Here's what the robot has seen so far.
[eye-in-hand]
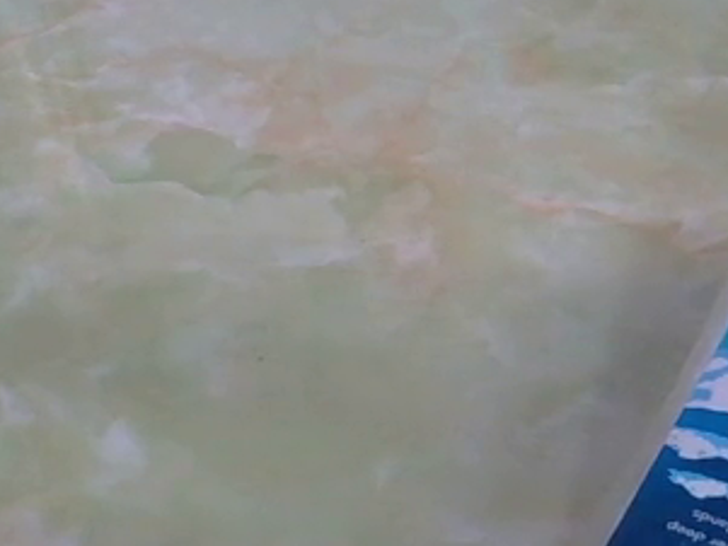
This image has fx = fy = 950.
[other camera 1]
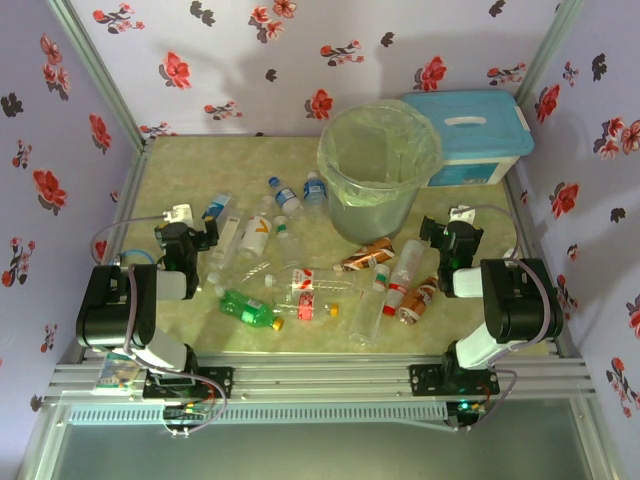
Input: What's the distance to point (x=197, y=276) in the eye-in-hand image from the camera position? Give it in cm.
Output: Maybe 23.6 cm.
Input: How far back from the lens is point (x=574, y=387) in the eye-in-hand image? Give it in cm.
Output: 20.8 cm from the camera.
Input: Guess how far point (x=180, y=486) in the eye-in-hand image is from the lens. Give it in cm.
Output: About 19.2 cm.
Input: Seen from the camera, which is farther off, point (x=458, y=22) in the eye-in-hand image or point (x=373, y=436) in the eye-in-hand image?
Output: Point (x=458, y=22) in the eye-in-hand image, I'd say.
